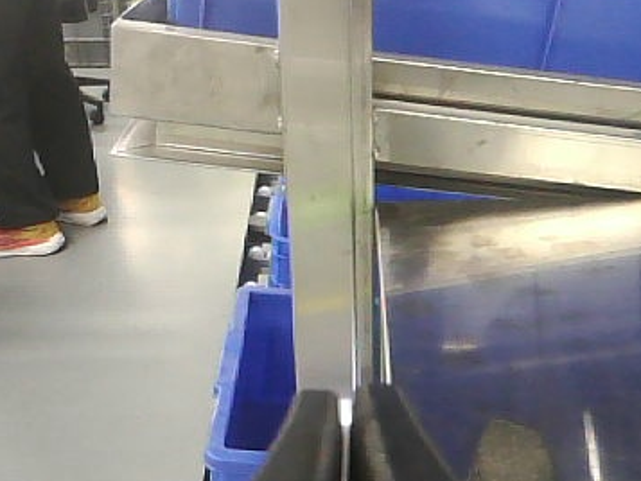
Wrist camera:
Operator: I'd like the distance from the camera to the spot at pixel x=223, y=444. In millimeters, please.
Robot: 849 mm
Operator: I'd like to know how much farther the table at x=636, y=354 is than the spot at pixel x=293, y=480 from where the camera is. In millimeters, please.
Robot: 348 mm
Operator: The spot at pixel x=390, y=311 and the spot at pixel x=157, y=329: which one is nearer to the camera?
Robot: The spot at pixel x=390, y=311
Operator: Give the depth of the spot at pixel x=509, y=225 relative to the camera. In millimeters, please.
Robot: 601 mm
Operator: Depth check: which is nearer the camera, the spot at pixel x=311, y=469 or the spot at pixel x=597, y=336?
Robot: The spot at pixel x=311, y=469
